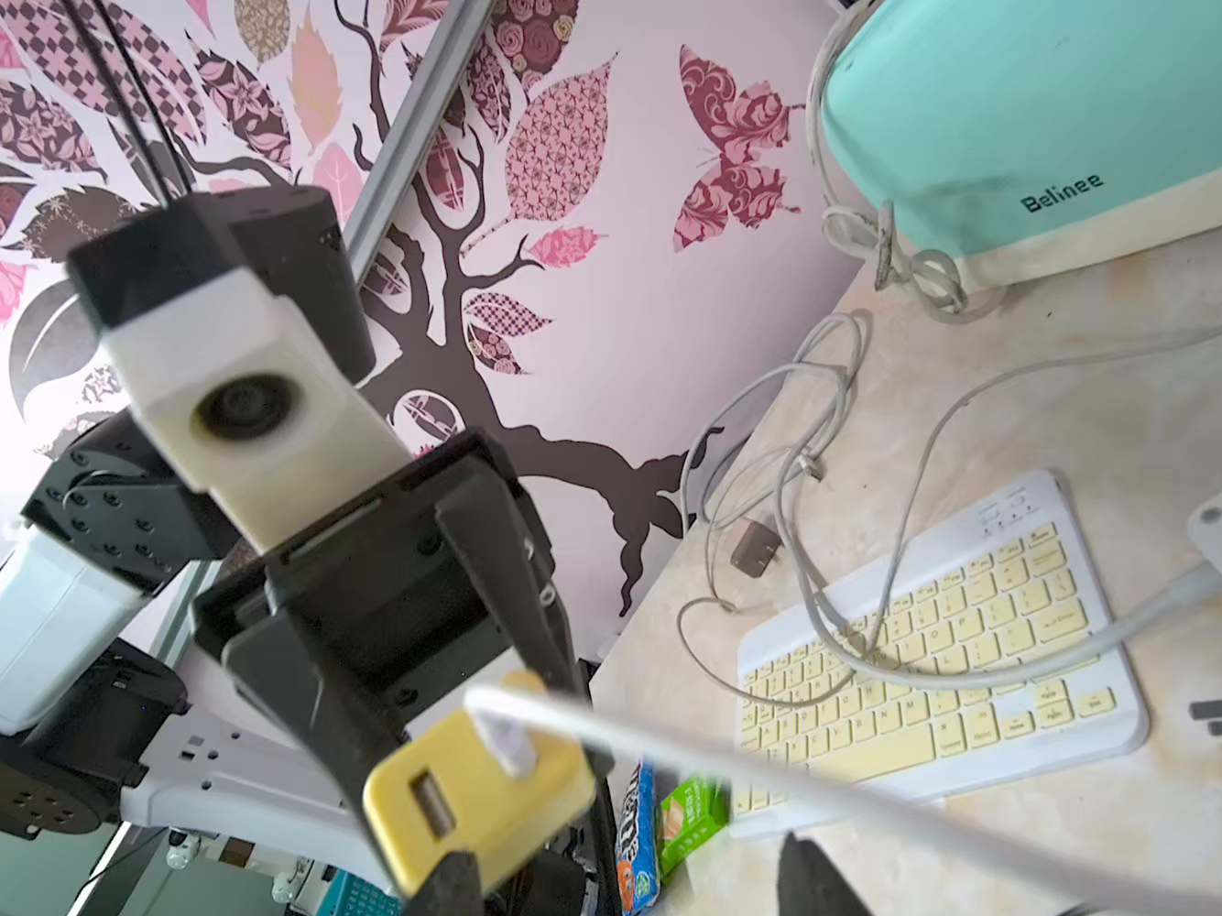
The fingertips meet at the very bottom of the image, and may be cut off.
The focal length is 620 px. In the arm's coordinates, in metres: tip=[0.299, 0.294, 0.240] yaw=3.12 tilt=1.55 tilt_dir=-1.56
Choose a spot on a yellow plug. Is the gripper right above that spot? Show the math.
Yellow plug: pixel (446, 803)
Spot straight below the gripper: below the image
Gap right in the image ≈ -0.030 m
Gap up in the image ≈ 0.021 m
Image right, in the arm's axes = (cos(yaw), sin(yaw)) = (cos(3.12), sin(3.12)) = (-1.000, 0.022)
Image up, in the arm's axes = (-sin(yaw), cos(yaw)) = (-0.022, -1.000)
Move = gap right * image right + gap up * image up = -0.030 * (-1.000, 0.022) + 0.021 * (-0.022, -1.000) = (0.030, -0.022) m
Goal = tip + move = (0.299, 0.294) + (0.030, -0.022) = (0.329, 0.272) m
Length of the move = sqrt(0.030^2 + (-0.022)^2) = 0.037 m
Lined up (within 0.02 m)? 0.037 >= 0.02, so no
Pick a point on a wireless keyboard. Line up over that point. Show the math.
Wireless keyboard: pixel (996, 582)
Spot straight below the gripper: below the image
Gap right in the image ≈ 0.048 m
Gap up in the image ≈ 0.222 m
Image right, in the arm's axes = (cos(yaw), sin(yaw)) = (cos(3.12), sin(3.12)) = (-1.000, 0.022)
Image up, in the arm's axes = (-sin(yaw), cos(yaw)) = (-0.022, -1.000)
Move = gap right * image right + gap up * image up = 0.048 * (-1.000, 0.022) + 0.222 * (-0.022, -1.000) = (-0.053, -0.221) m
Goal = tip + move = (0.299, 0.294) + (-0.053, -0.221) = (0.246, 0.073) m
Length of the move = sqrt((-0.053)^2 + (-0.221)^2) = 0.227 m
Lined up before moving (within 0.02 m)? 0.227 >= 0.02, so no
